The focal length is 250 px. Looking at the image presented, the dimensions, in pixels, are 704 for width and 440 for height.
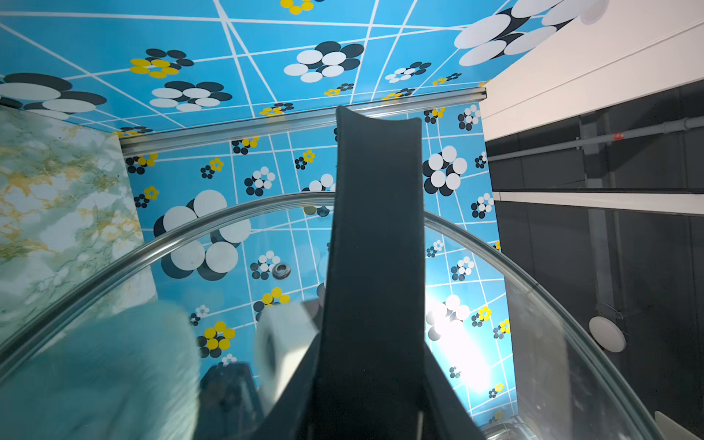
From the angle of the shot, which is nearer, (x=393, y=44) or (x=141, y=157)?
(x=393, y=44)

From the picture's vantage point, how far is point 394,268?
0.272 feet

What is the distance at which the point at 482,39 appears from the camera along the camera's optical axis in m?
0.448

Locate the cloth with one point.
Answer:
(95, 373)

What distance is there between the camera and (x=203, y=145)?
61.8cm

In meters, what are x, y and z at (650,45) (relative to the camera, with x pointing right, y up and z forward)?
(1.233, 0.651, 1.049)

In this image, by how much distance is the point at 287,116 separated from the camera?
619 mm

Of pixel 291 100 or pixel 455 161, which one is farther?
pixel 455 161

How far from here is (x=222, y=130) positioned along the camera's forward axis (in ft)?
1.978

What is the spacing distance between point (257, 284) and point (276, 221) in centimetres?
16.6

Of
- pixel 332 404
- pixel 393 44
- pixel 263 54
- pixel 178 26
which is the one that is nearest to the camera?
pixel 332 404

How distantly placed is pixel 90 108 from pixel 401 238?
60.1 centimetres

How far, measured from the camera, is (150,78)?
14.45 inches

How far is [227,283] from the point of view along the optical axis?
2.119ft

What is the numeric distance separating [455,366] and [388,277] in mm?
854

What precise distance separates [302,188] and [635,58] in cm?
158.4

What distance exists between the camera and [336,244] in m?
0.083

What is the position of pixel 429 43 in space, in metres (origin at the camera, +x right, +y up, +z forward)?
(0.114, 0.266, 0.425)
